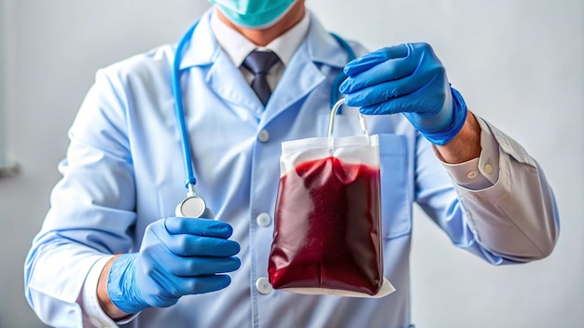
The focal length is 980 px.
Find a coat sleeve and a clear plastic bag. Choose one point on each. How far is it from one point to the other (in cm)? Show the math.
Coat sleeve: at (493, 205), depth: about 130.7 cm
Clear plastic bag: at (329, 218), depth: about 119.2 cm
Difference in the image plane: about 22.3 cm
Depth difference = 130.7 - 119.2 = 11.5 cm
Distance = sqrt(difference in the image plane^2 + depth difference^2) = sqrt(22.3^2 + 11.5^2) = 25.1 cm
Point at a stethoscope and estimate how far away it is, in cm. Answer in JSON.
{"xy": [192, 198], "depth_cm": 125.5}
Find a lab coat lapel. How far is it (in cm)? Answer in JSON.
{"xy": [306, 69], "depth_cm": 145.1}
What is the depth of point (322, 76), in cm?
144.8
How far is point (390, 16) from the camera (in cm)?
187.2
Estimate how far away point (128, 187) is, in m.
1.418
